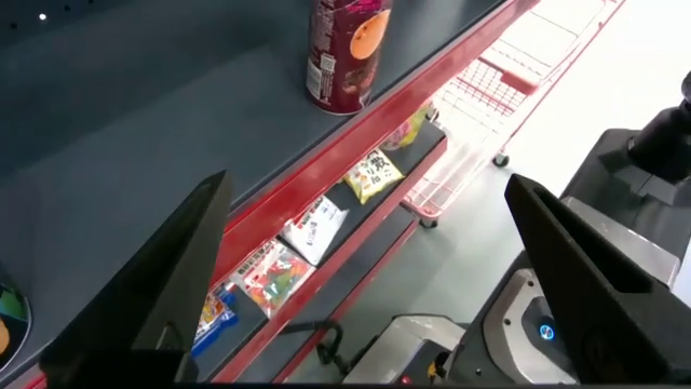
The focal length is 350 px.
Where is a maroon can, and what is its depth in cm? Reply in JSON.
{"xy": [349, 22], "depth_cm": 26.5}
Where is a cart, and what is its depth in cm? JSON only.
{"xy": [486, 102], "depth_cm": 85.4}
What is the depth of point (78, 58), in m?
0.340
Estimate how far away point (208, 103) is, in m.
0.328
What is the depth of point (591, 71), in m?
2.061
